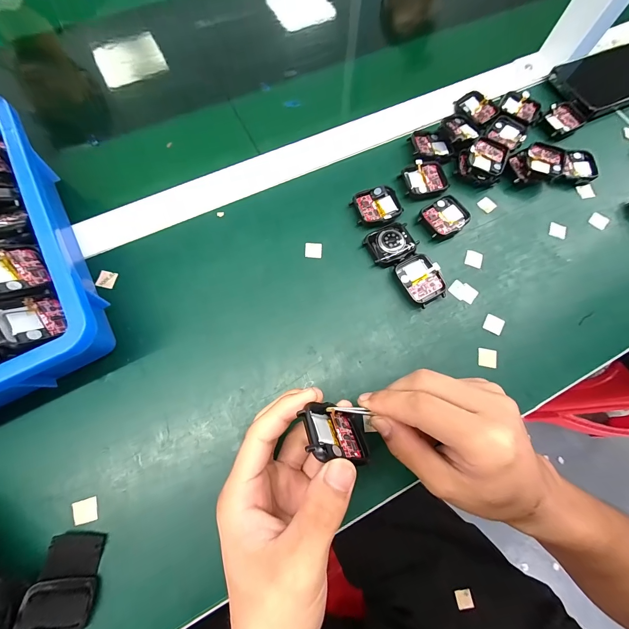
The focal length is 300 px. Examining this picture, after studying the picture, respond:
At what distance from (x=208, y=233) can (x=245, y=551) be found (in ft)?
0.829

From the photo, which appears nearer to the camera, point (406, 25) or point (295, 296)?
point (295, 296)

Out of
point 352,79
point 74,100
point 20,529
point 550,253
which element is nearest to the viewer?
point 20,529

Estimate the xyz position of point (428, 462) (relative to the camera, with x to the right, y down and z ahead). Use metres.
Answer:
(0.072, 0.094, 0.187)

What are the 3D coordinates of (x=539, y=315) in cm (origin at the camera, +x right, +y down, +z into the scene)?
(20.6, 0.1, 27.1)

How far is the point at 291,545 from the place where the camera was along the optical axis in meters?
0.151

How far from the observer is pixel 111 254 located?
0.278 meters

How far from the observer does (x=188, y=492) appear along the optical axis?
22.3 cm

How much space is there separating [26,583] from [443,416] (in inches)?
11.13

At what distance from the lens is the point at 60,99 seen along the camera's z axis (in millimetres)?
841

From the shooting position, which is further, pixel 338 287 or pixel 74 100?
pixel 74 100

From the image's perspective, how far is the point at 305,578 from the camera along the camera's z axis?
145mm

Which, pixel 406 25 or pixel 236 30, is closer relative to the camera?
pixel 236 30

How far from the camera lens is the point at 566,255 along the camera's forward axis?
292 mm

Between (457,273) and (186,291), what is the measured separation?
0.838 feet

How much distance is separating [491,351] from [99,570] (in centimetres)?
34.4

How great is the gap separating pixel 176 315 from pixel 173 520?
16.0cm

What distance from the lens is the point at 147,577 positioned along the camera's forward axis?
20.9 cm

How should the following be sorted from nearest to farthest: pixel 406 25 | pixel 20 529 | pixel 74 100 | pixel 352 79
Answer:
1. pixel 20 529
2. pixel 352 79
3. pixel 74 100
4. pixel 406 25

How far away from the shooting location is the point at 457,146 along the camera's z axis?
1.025 ft

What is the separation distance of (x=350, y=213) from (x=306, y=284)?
0.087 m

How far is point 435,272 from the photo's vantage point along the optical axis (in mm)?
271

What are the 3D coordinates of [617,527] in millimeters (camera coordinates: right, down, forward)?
(233, 163, 227)
